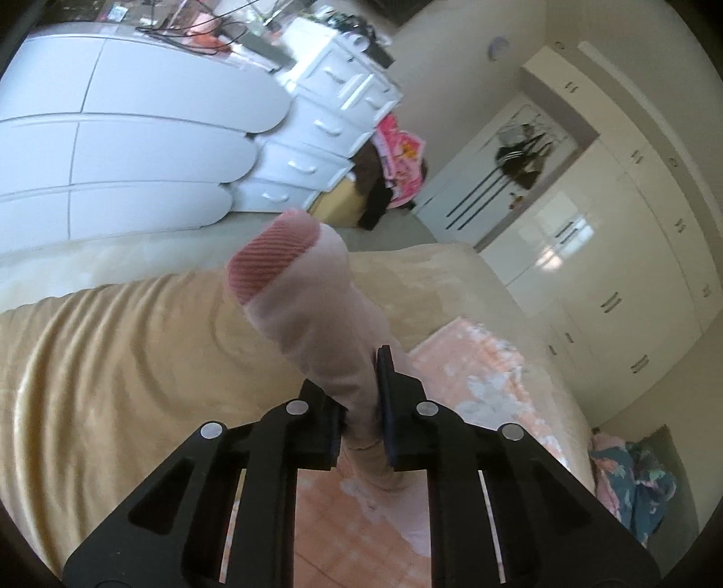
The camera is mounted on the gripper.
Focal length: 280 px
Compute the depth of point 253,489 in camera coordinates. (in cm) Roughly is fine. 5
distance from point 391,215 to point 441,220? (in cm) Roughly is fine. 88
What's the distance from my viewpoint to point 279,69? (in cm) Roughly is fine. 65
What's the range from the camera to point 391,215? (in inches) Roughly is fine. 101
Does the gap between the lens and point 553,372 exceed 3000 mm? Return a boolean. False
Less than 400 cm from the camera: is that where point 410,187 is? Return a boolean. True
